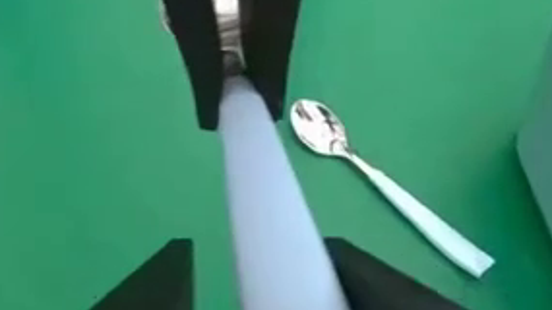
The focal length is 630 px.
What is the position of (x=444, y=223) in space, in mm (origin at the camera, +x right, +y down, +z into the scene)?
(98, 41, 389)

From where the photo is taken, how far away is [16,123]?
42.9 cm

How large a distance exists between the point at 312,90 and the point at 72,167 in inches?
6.88

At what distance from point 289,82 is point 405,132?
0.087 metres

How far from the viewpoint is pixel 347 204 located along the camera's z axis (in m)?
0.403

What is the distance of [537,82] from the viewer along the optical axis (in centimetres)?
36.5

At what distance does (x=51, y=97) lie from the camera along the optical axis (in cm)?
44.0

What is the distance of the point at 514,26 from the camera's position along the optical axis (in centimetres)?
48.0

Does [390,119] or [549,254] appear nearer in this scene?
[549,254]

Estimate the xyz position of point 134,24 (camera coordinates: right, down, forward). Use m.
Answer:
(-0.110, -0.101, 0.477)

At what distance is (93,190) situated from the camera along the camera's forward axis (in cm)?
40.3

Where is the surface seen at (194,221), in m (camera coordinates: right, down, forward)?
(-0.052, 0.042, 0.394)

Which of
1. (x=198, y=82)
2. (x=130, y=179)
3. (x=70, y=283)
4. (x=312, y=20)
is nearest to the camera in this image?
(x=198, y=82)

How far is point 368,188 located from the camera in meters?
0.409

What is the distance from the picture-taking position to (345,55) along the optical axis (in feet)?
1.519

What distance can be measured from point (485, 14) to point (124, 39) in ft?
0.881

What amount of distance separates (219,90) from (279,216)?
4.7 cm

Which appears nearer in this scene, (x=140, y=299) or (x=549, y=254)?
(x=140, y=299)

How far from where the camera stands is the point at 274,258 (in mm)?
82

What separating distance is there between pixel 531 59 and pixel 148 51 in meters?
0.273

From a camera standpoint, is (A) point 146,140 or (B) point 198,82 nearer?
(B) point 198,82

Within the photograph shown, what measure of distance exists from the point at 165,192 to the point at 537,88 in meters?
0.227

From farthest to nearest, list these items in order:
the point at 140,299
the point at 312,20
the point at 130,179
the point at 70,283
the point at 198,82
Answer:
1. the point at 312,20
2. the point at 130,179
3. the point at 70,283
4. the point at 198,82
5. the point at 140,299
